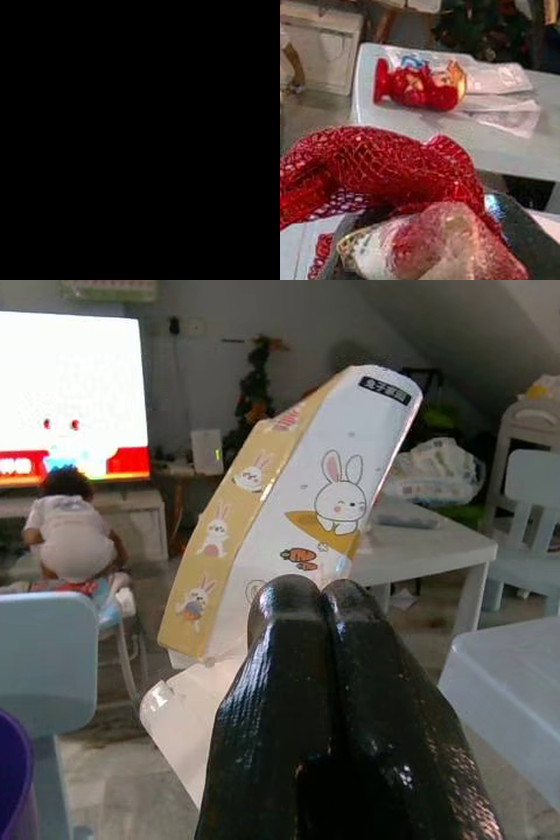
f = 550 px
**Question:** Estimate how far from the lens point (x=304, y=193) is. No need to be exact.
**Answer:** Looks like 3 inches.

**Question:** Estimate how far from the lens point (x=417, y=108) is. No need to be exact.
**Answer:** Looks like 44 inches.

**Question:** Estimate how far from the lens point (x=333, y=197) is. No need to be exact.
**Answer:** Looks like 3 inches.

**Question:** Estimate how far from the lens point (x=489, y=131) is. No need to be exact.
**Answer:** Looks like 43 inches.

